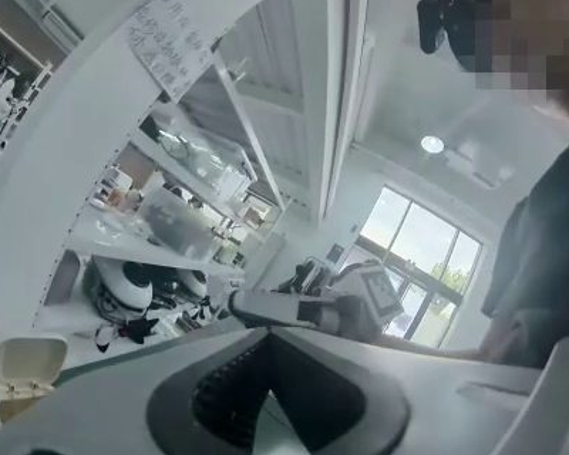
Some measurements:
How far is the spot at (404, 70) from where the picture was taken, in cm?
287.6cm.
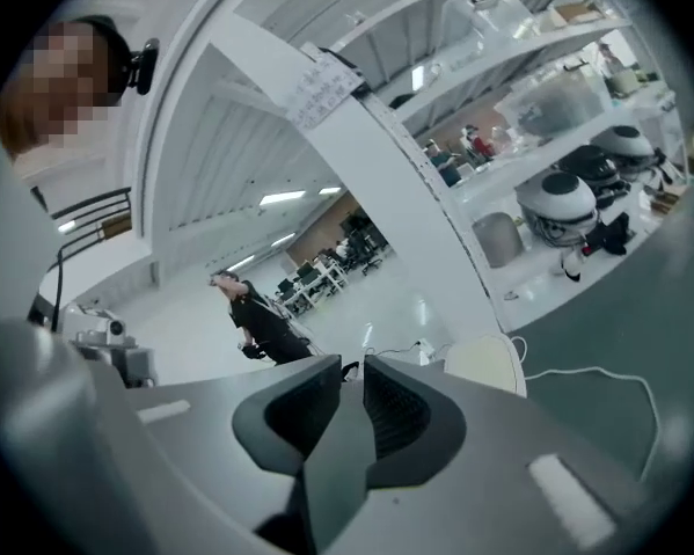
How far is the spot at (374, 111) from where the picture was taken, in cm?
45.3cm.
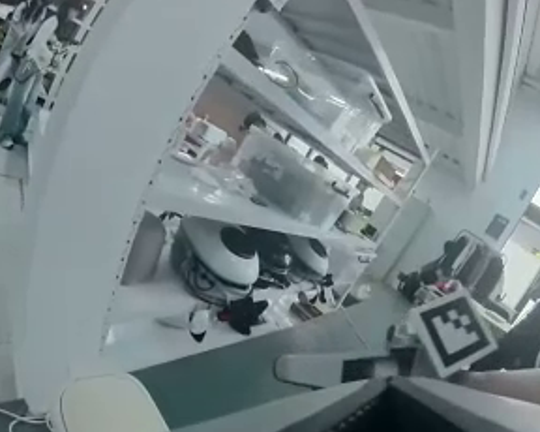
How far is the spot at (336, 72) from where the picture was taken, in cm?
112.4cm.
